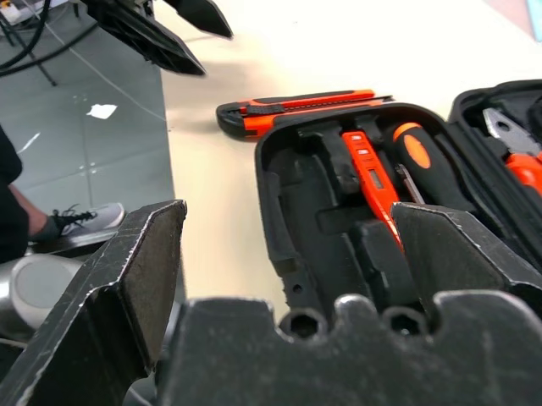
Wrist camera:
Q1. Where in the image do you see a red-handled screwdriver, and how far from the camera (in centimeters)? Write skip for anything that's not in the picture.
A1. (372, 182), 22 centimetres

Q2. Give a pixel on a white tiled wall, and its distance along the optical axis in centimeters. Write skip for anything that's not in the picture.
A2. skip

